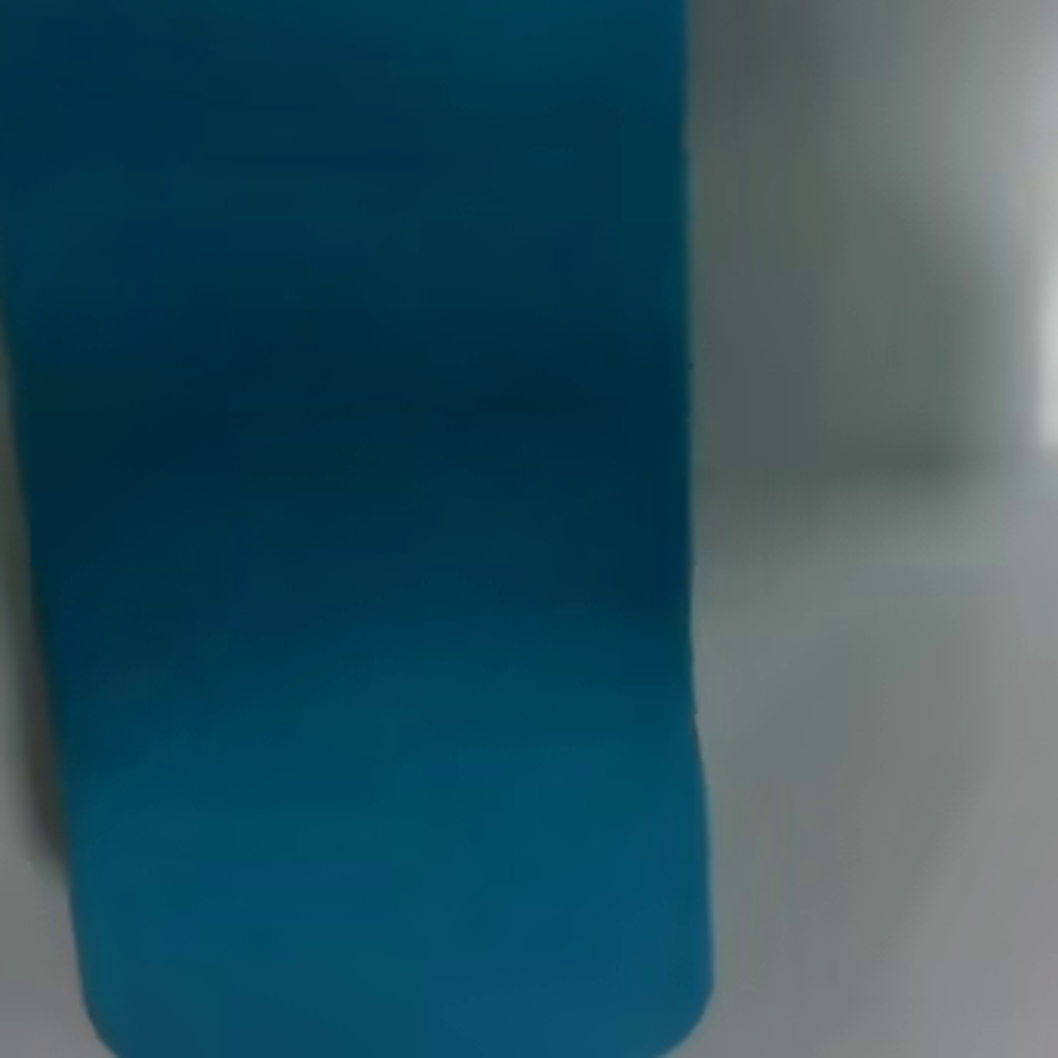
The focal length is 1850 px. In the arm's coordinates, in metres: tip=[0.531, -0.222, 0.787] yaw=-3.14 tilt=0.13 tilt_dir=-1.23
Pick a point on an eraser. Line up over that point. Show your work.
Eraser: pixel (333, 349)
Going straight down, the gripper lands at: (490, 689)
Gap right in the image: about -0.011 m
Gap up in the image: about 0.027 m
Image right, in the arm's axes = (cos(yaw), sin(yaw)) = (cos(-3.14), sin(-3.14)) = (-1.000, -0.002)
Image up, in the arm's axes = (-sin(yaw), cos(yaw)) = (0.002, -1.000)
Move = gap right * image right + gap up * image up = -0.011 * (-1.000, -0.002) + 0.027 * (0.002, -1.000) = (0.011, -0.027) m
Target = tip + move = (0.531, -0.222) + (0.011, -0.027) = (0.542, -0.249) m
Distance to move = sqrt(0.011^2 + (-0.027)^2) = 0.029 m
Lined up before the move (within 0.02 m)? 0.029 >= 0.02, so no
